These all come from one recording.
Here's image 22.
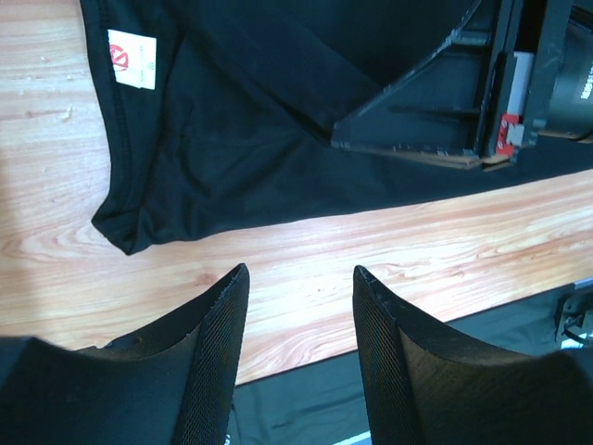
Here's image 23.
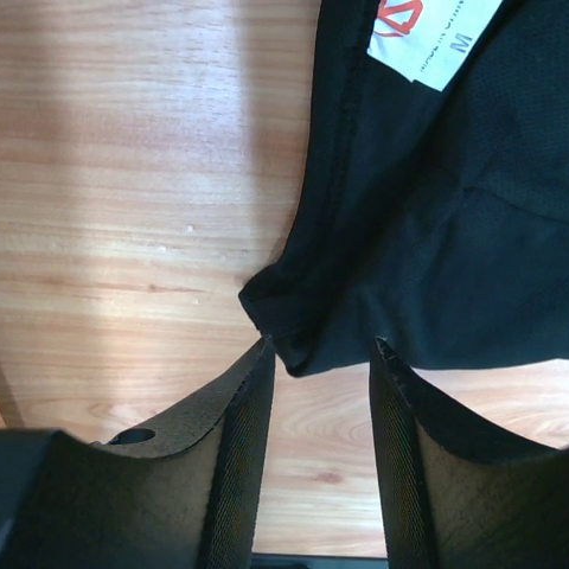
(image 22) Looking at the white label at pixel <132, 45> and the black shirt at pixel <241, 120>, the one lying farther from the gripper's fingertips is the white label.
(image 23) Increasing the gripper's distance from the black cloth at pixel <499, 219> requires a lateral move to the left.
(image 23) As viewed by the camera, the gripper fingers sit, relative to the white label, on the left.
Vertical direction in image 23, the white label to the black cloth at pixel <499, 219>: down.
